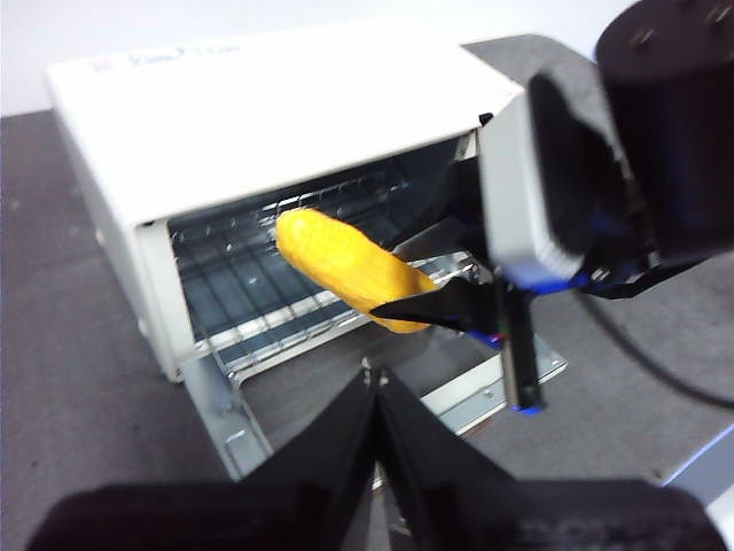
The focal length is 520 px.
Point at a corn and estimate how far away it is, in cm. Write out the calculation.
Position in the image: (325, 247)
Opposite edges: (337, 294), (371, 243)
Span in the image = √((371 - 337)² + (294 - 243)²) = 61 px
True span ≈ 3.6 cm
Depth = focal length · true span / span in the image = 520 · 3.6 / 61 = 30.7 cm
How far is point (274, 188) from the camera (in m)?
0.341
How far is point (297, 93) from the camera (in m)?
0.412
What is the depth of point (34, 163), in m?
0.620
